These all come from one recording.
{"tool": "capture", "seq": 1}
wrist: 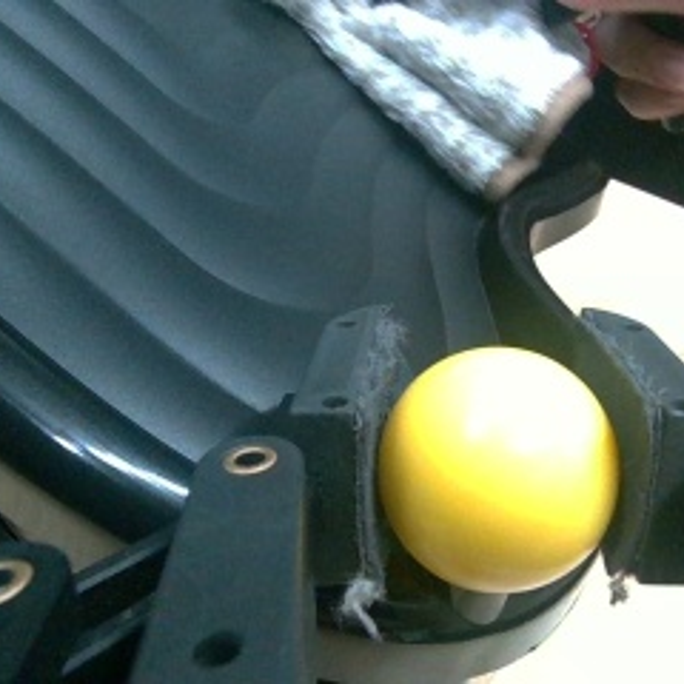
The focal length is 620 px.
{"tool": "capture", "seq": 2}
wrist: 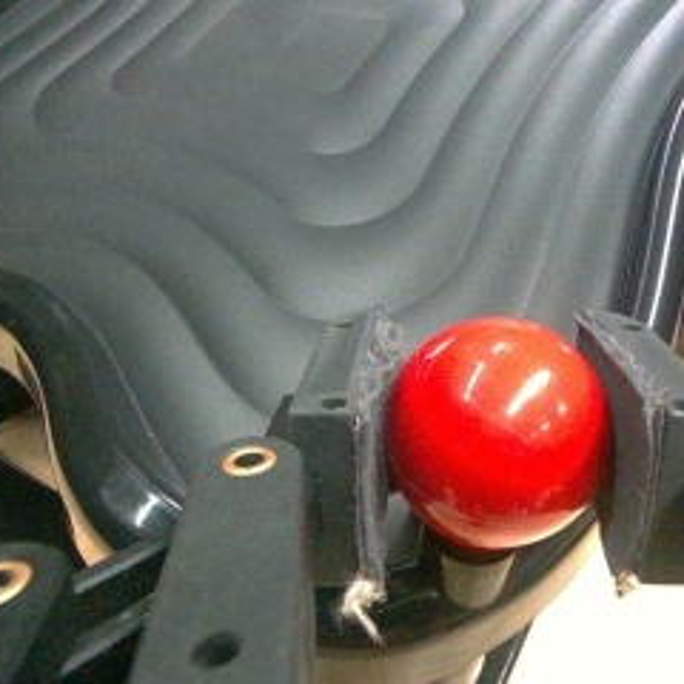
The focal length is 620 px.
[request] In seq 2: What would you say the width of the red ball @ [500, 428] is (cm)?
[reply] 2.9cm
